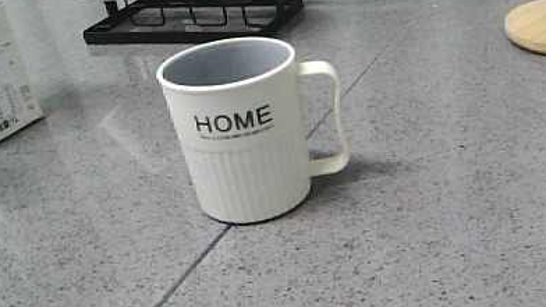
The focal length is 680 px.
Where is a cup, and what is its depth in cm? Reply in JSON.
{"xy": [233, 88], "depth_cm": 38.1}
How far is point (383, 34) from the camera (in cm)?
71.3
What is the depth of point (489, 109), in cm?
53.8
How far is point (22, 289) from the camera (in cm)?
40.4
